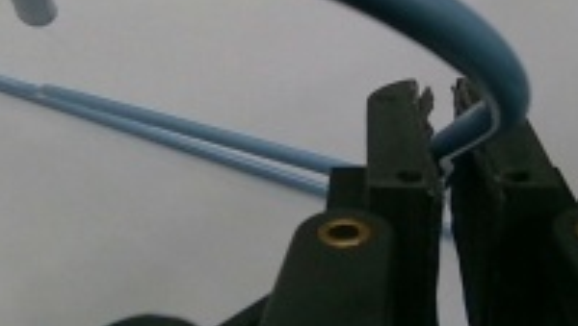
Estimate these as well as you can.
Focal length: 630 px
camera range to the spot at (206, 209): 22.8 cm
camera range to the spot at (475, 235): 8.6 cm
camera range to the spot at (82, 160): 24.0 cm
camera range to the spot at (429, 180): 7.8 cm
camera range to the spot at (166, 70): 27.1 cm
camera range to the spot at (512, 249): 7.8 cm
